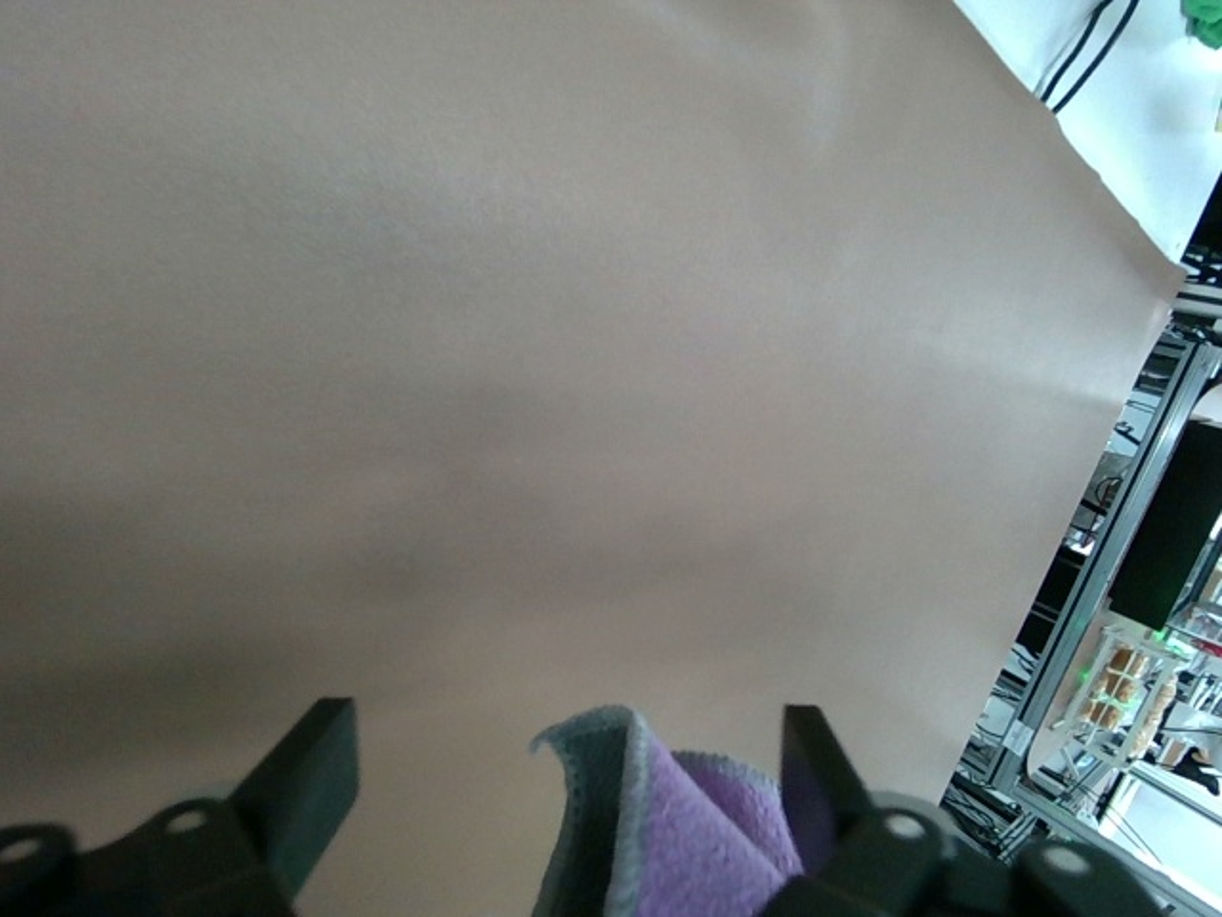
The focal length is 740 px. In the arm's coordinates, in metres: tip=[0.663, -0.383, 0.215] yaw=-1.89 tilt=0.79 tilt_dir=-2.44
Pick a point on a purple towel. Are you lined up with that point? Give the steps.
Purple towel: at (669, 835)
Going straight down, the gripper lands at: (257, 444)
Gap right in the picture ≈ 0.015 m
Gap up in the picture ≈ -0.026 m
Picture right, in the arm's axes = (cos(yaw), sin(yaw)) = (cos(-1.89), sin(-1.89)) = (-0.314, -0.949)
Picture up, in the arm's axes = (-sin(yaw), cos(yaw)) = (0.949, -0.314)
Move = gap right · picture right + gap up · picture up = 0.015 · (-0.314, -0.949) + (-0.026) · (0.949, -0.314) = (-0.029, -0.006) m
Goal = tip + move = (0.663, -0.383) + (-0.029, -0.006) = (0.634, -0.389) m
Length of the move = √((-0.029)² + (-0.006)²) = 0.030 m
Lined up (within 0.02 m)? 0.030 ≥ 0.02, so no
